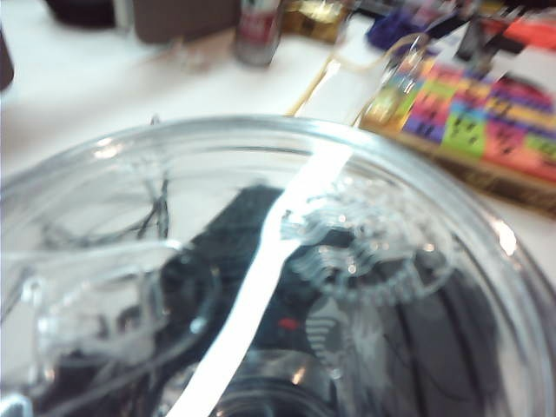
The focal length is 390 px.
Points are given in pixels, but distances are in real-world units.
Q: distance from pixel (169,80) to pixel (211,35)?
A: Approx. 200 mm
Q: distance from pixel (4,116) to pixel (538,142)?
A: Approx. 703 mm
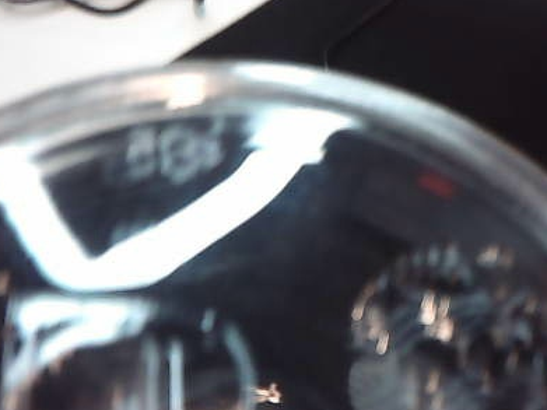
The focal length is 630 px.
Q: distance from pixel (405,66) to pixel (157,74)?
A: Approx. 107 mm
Q: distance from pixel (451,76) to pixel (42,81)?
A: Approx. 171 mm
